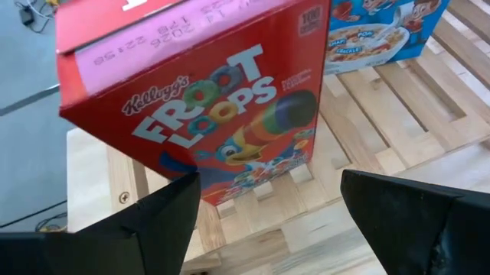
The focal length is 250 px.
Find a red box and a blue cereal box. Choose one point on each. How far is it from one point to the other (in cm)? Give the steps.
Red box: pixel (191, 73), depth: about 6.5 cm
Blue cereal box: pixel (381, 29), depth: about 15.2 cm
Offset in the image plane: about 11.0 cm
Depth offset = 15.2 - 6.5 = 8.7 cm
Distance = sqrt(offset in the image plane^2 + depth offset^2) = sqrt(11.0^2 + 8.7^2) = 14.0 cm
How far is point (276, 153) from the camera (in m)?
0.13
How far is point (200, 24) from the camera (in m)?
0.06
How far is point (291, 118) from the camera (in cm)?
10.7
